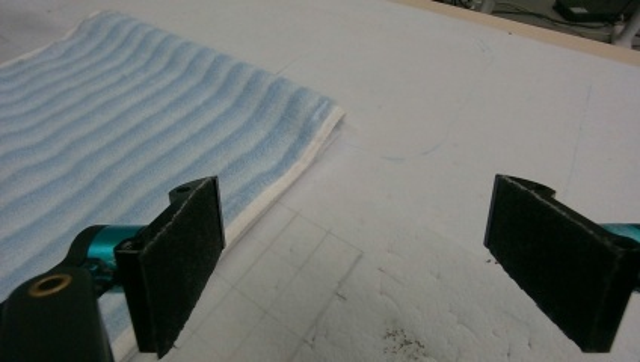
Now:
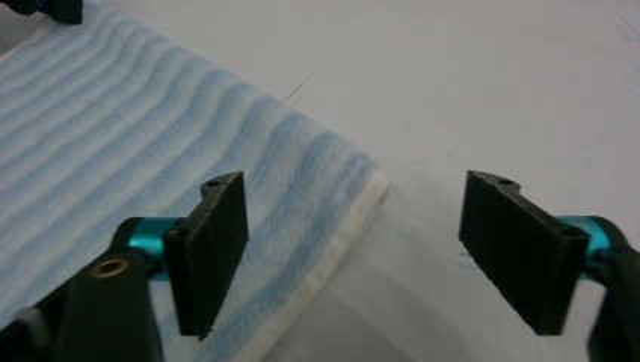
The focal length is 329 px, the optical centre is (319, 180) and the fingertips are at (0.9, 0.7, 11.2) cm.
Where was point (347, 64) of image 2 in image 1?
[318, 53]
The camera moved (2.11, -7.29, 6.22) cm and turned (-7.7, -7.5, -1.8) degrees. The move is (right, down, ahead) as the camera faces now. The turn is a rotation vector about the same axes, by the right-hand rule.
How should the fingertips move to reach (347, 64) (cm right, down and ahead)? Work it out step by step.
In image 1: (318, 53)
Lens distortion: small
With the camera's turn undone = (318, 53) rotated by (7.7, 7.5, 1.8) degrees = (368, -2)
Disparity in y = -2 - 64 = -66 px
Pixels from centre = -2 - 180 = -182 px
Depth = (focal length * move down - pixels from centre * move ahead) / disparity = (329 * (-7.29) - (-182) * 6.22) / (-66) = (-2398.41 - (-1132.04)) / (-66) = -1266.37 / (-66) = 19.2 cm
Right of the camera = (x - centre x) * depth / focal length = (347 - 319) * 19.2 / 329 = 1.6 cm
Down from the camera = (y - centre y) * depth / focal length = (64 - 180) * 19.2 / 329 = -6.8 cm
From the fingertips = (right, down, depth) - fingertips = (1.6, -6.8, 19.2) - (0.9, 0.7, 11.2) = (0.7, -7.5, 8.0) cm
Between the fingers? no
